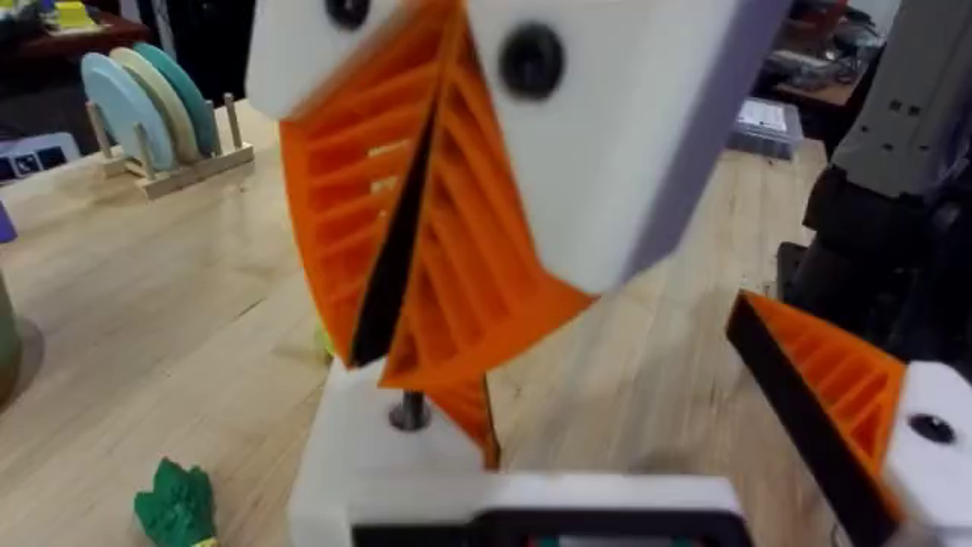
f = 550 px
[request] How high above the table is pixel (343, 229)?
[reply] Its height is 22.5 cm.
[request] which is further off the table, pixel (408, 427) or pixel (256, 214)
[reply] It's pixel (408, 427).
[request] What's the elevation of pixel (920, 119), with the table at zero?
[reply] Its height is 18.5 cm.
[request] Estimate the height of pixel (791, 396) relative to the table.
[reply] Its height is 17.0 cm.
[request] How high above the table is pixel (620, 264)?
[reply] Its height is 24.4 cm.
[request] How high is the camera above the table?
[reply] The camera is at 28.3 cm.
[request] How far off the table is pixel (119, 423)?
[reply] It's 0.0 cm up.
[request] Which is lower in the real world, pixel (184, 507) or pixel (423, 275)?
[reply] It's pixel (184, 507).
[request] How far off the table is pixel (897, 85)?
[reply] It's 20.1 cm up.
